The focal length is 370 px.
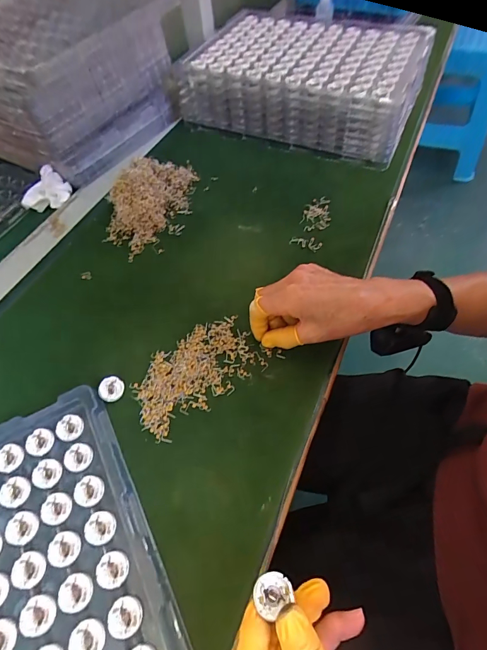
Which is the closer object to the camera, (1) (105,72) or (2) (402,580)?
(2) (402,580)

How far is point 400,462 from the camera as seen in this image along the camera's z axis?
0.429 metres

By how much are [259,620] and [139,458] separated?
0.167 metres

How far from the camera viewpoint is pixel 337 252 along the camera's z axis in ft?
1.499

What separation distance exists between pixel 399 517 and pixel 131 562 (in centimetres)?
29.6

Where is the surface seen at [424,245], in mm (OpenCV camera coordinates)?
(725, -320, 1467)

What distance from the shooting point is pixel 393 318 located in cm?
34.7

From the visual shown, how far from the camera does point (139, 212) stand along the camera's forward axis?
0.474 meters

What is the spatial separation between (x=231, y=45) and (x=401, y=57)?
0.270 m

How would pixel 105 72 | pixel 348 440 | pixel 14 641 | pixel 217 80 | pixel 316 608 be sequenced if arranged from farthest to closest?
pixel 217 80 → pixel 105 72 → pixel 348 440 → pixel 14 641 → pixel 316 608

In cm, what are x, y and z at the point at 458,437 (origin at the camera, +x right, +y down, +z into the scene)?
(23.6, 12.3, 40.3)

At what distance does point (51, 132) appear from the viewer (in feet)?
1.606

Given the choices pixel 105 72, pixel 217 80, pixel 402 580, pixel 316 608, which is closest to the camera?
pixel 316 608

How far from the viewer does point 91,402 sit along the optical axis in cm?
34.9

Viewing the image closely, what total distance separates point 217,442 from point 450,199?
1.587 m

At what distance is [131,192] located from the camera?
481mm

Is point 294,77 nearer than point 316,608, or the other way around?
point 316,608

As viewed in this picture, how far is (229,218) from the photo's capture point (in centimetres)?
49.9

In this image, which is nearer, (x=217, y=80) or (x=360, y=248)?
(x=360, y=248)

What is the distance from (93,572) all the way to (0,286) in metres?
0.348

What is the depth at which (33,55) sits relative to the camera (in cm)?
48.7

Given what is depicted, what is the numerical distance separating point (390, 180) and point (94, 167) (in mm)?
443

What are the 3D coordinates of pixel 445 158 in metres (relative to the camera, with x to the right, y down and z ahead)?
(0.832, -0.686, 1.506)
